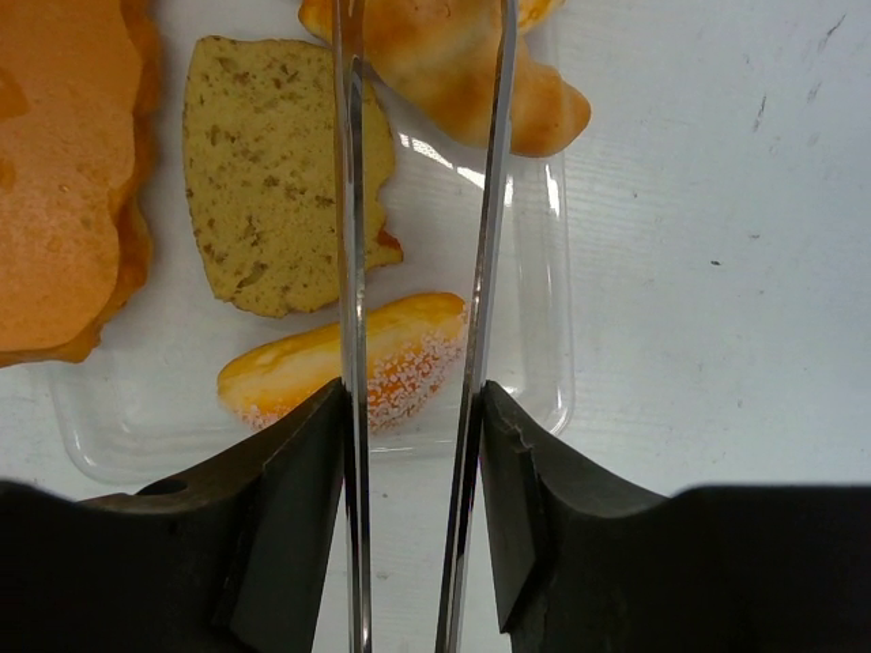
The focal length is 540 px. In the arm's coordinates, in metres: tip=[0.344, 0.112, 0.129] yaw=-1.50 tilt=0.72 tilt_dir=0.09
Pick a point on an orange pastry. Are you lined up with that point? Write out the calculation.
Orange pastry: at (415, 333)
Spot straight below the gripper: (421, 353)
Error right in the image ≈ -0.002 m
Error up in the image ≈ 0.007 m
Image right, in the arm's axes = (cos(yaw), sin(yaw)) = (cos(-1.50), sin(-1.50)) = (0.071, -0.997)
Image up, in the arm's axes = (-sin(yaw), cos(yaw)) = (0.997, 0.071)
Move = error right · image right + error up · image up = -0.002 · (0.071, -0.997) + 0.007 · (0.997, 0.071) = (0.007, 0.002) m
New position = tip + move = (0.344, 0.112) + (0.007, 0.002) = (0.351, 0.114) m
Distance to move = √(0.007² + 0.002²) = 0.007 m
Lined up (within 0.02 m)? 0.007 < 0.02, so yes
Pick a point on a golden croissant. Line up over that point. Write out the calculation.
Golden croissant: at (430, 48)
Spot straight below the gripper: (421, 353)
Error right in the image ≈ 0.003 m
Error up in the image ≈ 0.100 m
Image right, in the arm's axes = (cos(yaw), sin(yaw)) = (cos(-1.50), sin(-1.50)) = (0.071, -0.997)
Image up, in the arm's axes = (-sin(yaw), cos(yaw)) = (0.997, 0.071)
Move = error right · image right + error up · image up = 0.003 · (0.071, -0.997) + 0.100 · (0.997, 0.071) = (0.100, 0.004) m
New position = tip + move = (0.344, 0.112) + (0.100, 0.004) = (0.444, 0.116) m
Distance to move = √(0.100² + 0.004²) = 0.100 m
Lined up to begin with (within 0.02 m)? 0.100 ≥ 0.02, so no
